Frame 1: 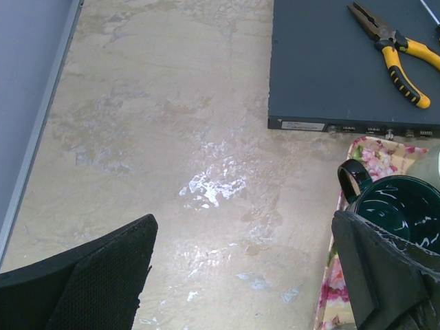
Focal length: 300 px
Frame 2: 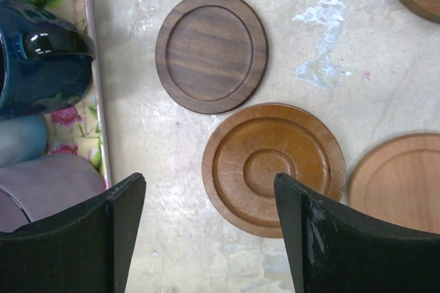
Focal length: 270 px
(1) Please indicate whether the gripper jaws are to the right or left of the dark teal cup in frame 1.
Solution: left
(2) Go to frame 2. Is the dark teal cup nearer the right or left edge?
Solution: left
